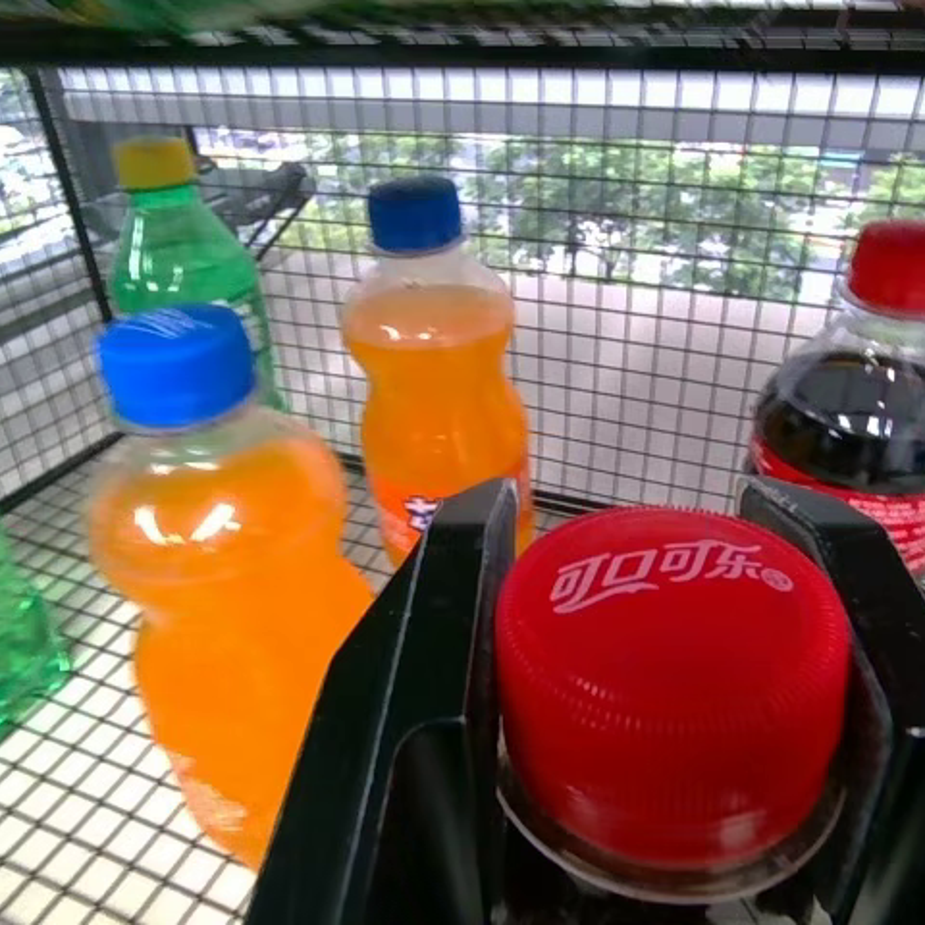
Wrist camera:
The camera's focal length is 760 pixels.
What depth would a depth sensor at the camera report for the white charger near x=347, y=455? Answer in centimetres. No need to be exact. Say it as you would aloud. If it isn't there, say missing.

missing

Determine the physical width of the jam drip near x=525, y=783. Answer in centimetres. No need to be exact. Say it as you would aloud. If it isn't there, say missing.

missing

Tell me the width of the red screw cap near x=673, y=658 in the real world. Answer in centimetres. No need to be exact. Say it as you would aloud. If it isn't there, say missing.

three centimetres

